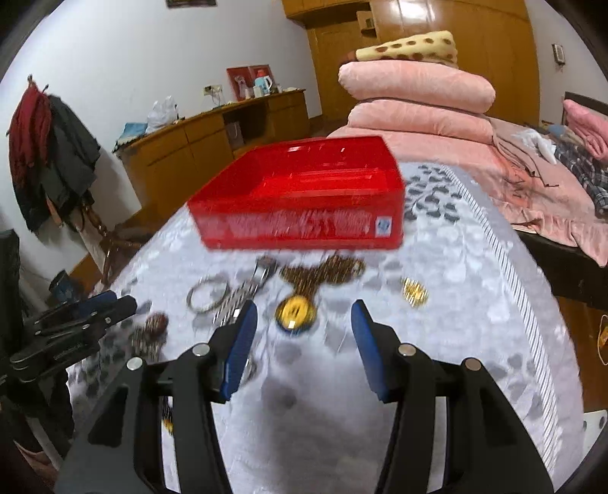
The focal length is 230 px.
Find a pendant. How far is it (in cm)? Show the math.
Location: (296, 312)
Edges: (285, 331), (306, 297)
Span in the image = sqrt((306 - 285)^2 + (331 - 297)^2) = 40 px
Actual span: about 3.3 cm
Distance from the camera = focal length * actual span / span in the image = 230 * 3.3 / 40 = 19.0 cm
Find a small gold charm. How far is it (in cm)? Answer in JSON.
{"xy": [414, 292], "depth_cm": 18.3}
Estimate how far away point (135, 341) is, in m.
0.184
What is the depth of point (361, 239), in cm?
23.0
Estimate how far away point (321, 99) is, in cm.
349.8
